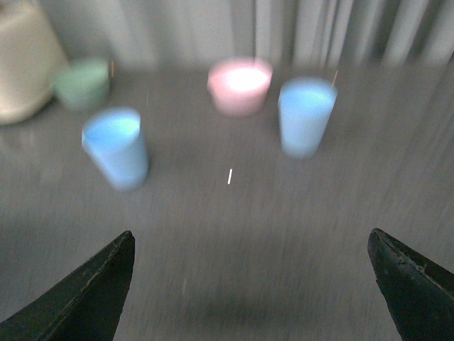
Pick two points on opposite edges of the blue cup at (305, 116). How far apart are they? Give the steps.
True size: about 6.3 cm
Edges: (279, 108), (326, 124)
Apparent size = sqrt((326 - 279)^2 + (124 - 108)^2) = 50 px
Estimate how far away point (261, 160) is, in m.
0.36
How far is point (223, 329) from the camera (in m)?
0.25
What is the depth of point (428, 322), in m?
0.07
